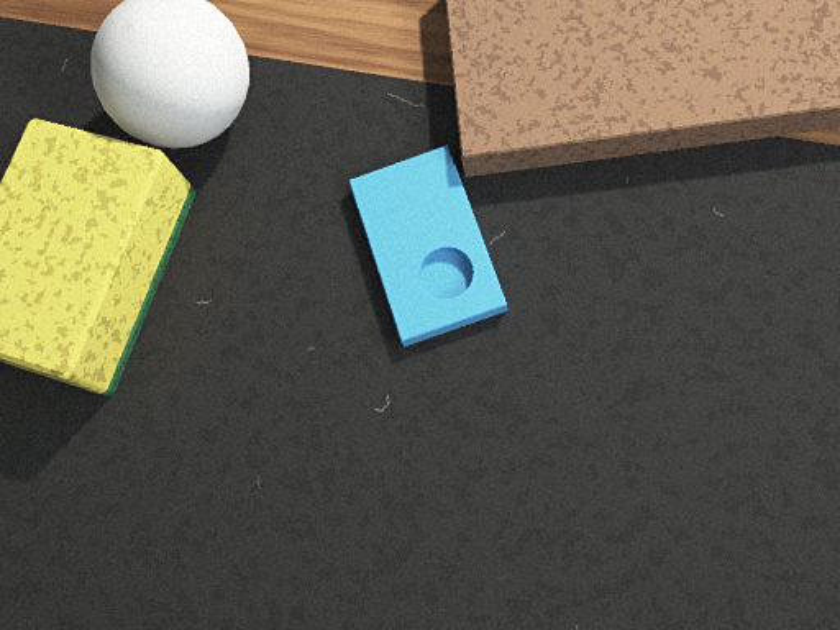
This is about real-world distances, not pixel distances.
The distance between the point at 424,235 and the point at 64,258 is 15 cm.
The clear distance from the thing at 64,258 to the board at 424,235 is 7 cm.
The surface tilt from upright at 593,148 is 1°.
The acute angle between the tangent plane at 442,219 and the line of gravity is 90°.
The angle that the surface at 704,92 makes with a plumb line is 90°.
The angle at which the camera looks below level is 72°.
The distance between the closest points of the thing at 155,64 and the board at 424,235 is 6 cm.
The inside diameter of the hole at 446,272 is 2 cm.
